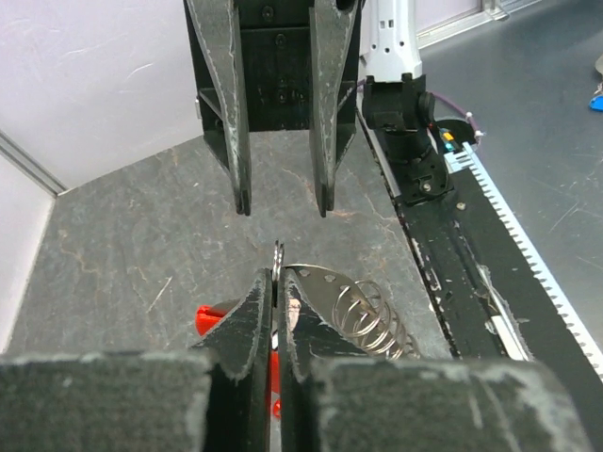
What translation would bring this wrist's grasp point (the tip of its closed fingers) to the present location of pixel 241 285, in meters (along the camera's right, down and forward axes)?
(-0.080, 0.070, 0.451)

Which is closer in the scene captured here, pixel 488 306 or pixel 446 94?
pixel 488 306

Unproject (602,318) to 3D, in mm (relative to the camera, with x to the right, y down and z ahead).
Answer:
(306, 95, 428)

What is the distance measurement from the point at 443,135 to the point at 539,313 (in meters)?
0.308

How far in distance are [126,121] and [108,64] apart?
131mm

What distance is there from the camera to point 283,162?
72.9 cm

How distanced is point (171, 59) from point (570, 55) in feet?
2.239

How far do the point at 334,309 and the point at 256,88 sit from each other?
13.82 inches

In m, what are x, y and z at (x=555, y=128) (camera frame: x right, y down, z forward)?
(0.352, -0.136, 0.582)

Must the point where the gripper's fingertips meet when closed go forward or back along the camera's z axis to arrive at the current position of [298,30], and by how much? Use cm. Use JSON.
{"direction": "forward", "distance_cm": 3.8}

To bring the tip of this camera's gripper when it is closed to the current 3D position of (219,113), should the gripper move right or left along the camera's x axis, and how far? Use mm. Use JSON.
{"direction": "left", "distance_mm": 29}

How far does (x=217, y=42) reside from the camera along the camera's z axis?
15.5 centimetres

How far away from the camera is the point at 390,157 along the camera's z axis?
62.5cm

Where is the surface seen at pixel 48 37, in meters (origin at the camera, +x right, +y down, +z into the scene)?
(-0.456, -0.340, 0.705)

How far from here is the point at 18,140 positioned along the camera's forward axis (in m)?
0.849

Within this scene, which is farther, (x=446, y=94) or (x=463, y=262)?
(x=446, y=94)

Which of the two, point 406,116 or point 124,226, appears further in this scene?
point 124,226

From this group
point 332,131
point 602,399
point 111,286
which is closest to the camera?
point 332,131

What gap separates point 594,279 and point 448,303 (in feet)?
0.498

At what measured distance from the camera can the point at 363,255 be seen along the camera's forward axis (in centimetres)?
56.3

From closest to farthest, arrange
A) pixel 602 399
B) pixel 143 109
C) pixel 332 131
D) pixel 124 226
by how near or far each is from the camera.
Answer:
1. pixel 332 131
2. pixel 602 399
3. pixel 124 226
4. pixel 143 109

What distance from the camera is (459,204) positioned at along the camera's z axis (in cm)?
55.8

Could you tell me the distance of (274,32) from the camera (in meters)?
0.187

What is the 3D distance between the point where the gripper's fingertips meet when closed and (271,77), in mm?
104

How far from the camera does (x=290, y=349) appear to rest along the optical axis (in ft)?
0.260

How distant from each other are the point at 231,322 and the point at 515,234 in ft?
1.638

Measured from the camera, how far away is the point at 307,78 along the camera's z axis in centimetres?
19.9
